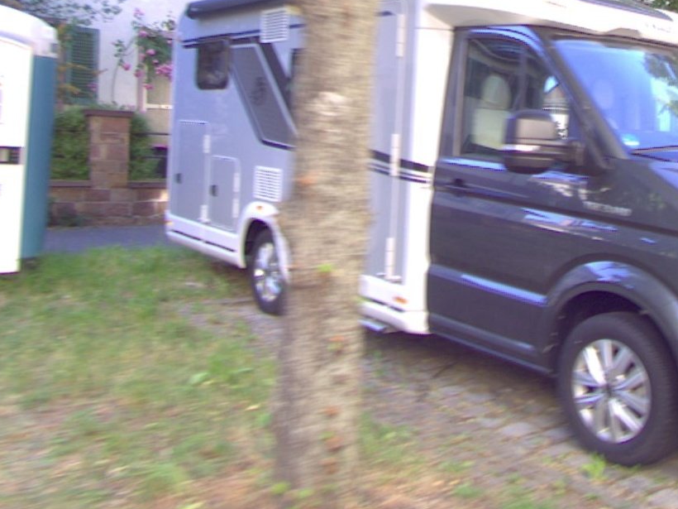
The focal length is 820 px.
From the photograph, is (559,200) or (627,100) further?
(627,100)

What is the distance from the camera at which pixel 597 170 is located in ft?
13.0

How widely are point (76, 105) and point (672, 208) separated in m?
9.77

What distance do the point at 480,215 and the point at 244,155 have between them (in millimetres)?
3048

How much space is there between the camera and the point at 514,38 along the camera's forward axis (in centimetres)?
451

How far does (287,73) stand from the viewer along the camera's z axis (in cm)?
648

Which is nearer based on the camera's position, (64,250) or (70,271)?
(70,271)

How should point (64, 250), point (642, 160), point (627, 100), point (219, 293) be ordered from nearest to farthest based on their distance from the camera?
point (642, 160) < point (627, 100) < point (219, 293) < point (64, 250)

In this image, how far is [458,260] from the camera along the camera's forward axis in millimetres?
4798

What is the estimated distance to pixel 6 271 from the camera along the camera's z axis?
24.6ft

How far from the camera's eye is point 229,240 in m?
7.42

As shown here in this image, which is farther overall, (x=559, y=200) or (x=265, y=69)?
(x=265, y=69)

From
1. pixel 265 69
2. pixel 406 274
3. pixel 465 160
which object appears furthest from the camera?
pixel 265 69

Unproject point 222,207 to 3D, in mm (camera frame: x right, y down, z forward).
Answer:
(-1020, -414, 7559)

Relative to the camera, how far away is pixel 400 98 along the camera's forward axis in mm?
5165

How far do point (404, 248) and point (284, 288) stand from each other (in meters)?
1.74

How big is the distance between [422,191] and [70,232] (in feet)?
22.7

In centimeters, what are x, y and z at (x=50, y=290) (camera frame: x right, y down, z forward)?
(-234, 27, 725)

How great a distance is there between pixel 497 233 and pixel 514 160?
0.68 metres

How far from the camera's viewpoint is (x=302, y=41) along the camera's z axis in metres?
6.23

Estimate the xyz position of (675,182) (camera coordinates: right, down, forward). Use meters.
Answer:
(1.55, -0.31, 3.60)

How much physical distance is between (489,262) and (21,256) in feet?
14.9

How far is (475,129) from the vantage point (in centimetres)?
479
